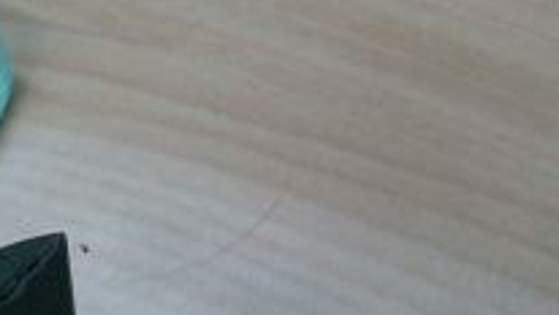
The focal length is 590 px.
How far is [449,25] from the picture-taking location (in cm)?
16.0

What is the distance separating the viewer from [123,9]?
0.166 metres

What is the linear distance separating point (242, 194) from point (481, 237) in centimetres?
5.4

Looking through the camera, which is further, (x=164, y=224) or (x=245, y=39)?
(x=245, y=39)

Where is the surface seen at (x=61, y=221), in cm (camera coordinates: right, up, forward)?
(-4.9, -1.4, 13.1)

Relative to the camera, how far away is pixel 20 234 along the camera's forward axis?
0.428 ft

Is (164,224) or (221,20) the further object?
(221,20)

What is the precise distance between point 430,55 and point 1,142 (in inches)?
4.28

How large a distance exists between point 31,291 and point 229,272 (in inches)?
2.13

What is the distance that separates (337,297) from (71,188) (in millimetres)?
66

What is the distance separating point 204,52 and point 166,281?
63mm

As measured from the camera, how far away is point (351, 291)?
121mm

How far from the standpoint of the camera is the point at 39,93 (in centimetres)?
15.1

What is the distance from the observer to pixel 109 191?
13.5 centimetres

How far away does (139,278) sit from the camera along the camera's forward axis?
124 mm

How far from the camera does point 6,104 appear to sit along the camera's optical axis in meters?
0.149

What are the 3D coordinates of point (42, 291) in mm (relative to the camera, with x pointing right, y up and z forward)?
(-32, -18, 78)

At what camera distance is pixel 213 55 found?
0.156 meters

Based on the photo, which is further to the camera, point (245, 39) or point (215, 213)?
point (245, 39)

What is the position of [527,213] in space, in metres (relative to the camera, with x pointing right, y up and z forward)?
(0.055, -0.012, 0.130)
